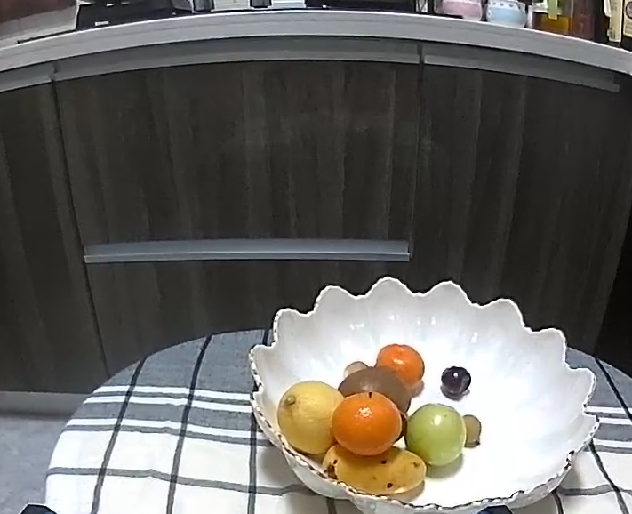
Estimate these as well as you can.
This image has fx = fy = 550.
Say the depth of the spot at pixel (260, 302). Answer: 39.3 inches
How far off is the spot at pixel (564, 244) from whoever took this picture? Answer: 37.4 inches
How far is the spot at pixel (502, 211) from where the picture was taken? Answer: 36.5 inches
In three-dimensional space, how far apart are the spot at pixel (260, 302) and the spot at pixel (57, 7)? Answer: 39.2 inches
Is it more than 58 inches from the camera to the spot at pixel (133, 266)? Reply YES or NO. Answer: NO
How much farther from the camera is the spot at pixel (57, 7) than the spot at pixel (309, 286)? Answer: 10.3 inches
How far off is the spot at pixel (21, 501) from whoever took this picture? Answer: 35.5 inches
